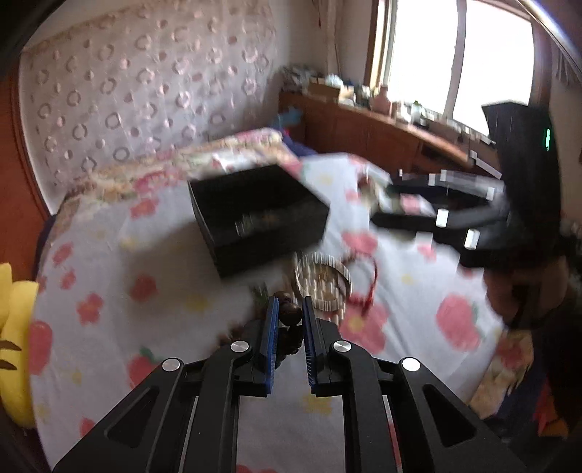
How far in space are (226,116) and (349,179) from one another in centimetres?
185.9

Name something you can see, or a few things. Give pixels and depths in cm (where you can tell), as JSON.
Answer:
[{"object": "tin", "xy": [324, 282], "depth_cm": 21.5}, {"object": "dark brown bead bracelet", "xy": [289, 317]}]

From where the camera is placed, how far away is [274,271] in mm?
233

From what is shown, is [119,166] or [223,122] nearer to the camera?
[119,166]

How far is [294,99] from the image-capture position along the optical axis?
174.3cm

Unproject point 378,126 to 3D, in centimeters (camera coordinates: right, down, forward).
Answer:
(57.7, -79.4, 122.7)

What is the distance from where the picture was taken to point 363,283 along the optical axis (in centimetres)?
23.0

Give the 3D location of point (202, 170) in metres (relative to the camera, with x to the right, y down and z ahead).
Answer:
(-0.410, -0.359, 0.944)

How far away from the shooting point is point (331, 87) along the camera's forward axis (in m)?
1.417

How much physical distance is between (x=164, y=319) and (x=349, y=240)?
0.752 feet

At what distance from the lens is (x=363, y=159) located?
56.72 inches

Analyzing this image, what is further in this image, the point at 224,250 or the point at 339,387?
the point at 224,250

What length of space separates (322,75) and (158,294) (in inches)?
91.04

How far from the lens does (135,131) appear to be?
1.344 meters

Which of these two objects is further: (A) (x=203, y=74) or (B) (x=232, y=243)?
(A) (x=203, y=74)

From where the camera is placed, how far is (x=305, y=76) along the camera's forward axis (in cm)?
164.1

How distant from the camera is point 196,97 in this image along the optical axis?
1.483 metres

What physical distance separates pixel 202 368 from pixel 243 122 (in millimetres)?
2225
